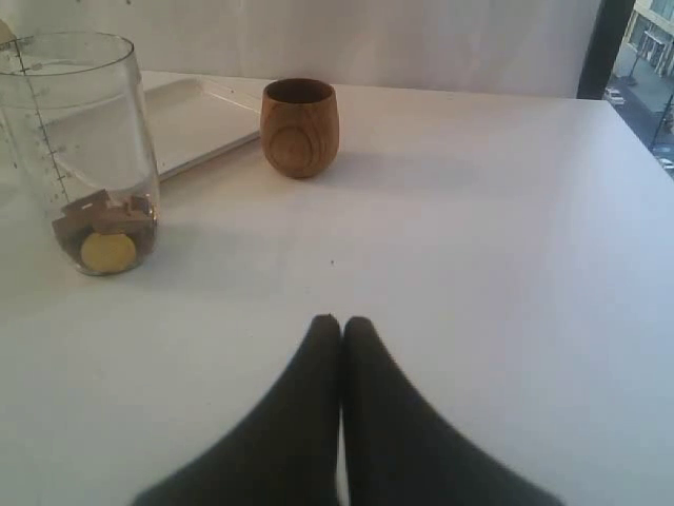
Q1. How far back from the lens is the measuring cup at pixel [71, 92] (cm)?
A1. ~29.3 cm

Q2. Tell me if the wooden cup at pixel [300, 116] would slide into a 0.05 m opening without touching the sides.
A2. no

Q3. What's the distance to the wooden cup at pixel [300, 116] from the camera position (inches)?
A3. ~18.1 in

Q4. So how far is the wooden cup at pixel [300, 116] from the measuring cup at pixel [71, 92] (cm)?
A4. ~20.5 cm

